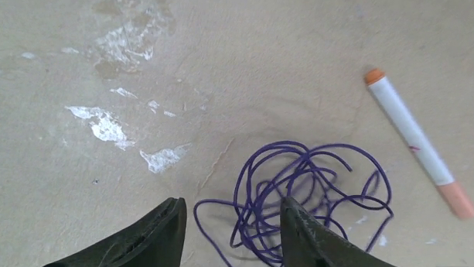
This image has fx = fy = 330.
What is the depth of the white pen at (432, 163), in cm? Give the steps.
True span ≈ 12.3 cm
Edge pixels: (369, 71), (469, 218)
Apparent span = sqrt((469 - 369)^2 + (218 - 71)^2) = 178 px
Depth = focal length * true span / apparent span = 330 * 12.3 / 178 = 22.8 cm
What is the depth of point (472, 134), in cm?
23.8
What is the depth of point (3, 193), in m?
0.187
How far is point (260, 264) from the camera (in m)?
0.212
